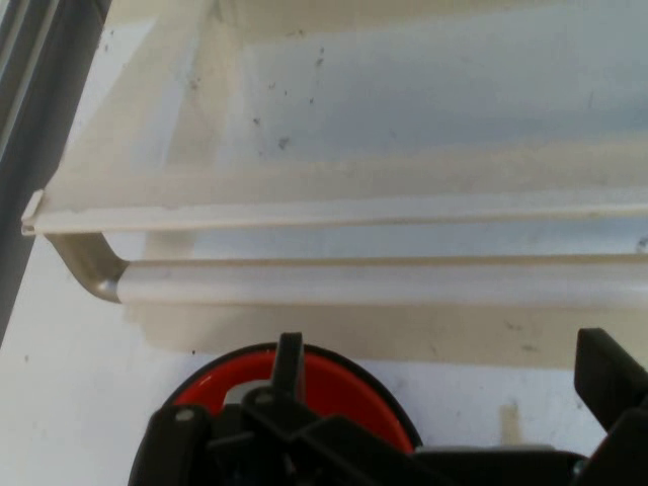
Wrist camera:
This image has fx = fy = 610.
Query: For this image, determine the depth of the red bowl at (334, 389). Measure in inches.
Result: 11.9 in
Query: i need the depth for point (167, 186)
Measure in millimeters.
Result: 263 mm
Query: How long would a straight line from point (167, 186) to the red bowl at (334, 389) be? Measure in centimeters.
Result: 12.7 cm
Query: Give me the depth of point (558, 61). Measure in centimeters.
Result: 36.2 cm
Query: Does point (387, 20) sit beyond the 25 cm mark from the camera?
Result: Yes
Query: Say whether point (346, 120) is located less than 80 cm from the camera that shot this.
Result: Yes
